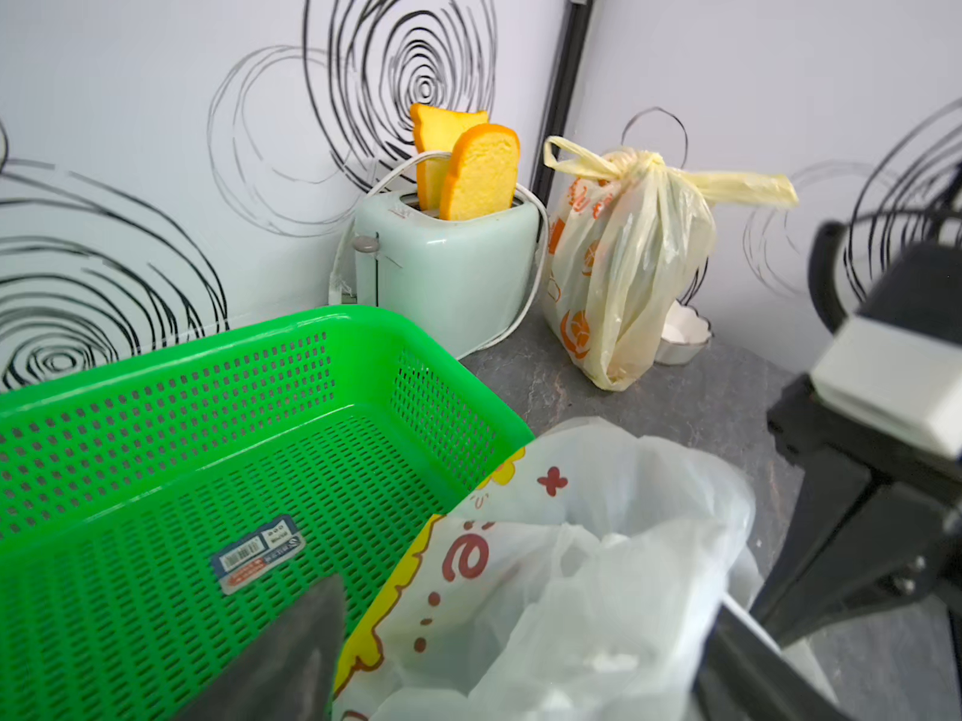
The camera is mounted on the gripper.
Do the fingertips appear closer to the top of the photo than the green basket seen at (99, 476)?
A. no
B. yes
A.
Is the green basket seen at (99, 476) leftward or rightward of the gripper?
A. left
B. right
A.
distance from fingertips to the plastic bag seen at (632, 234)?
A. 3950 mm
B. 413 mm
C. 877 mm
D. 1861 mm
B.
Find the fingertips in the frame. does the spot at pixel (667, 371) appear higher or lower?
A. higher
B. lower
A.
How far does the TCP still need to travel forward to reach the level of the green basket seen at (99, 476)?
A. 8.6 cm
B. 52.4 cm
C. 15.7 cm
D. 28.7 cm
C.
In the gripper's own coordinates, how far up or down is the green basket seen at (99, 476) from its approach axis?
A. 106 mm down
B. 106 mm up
A.
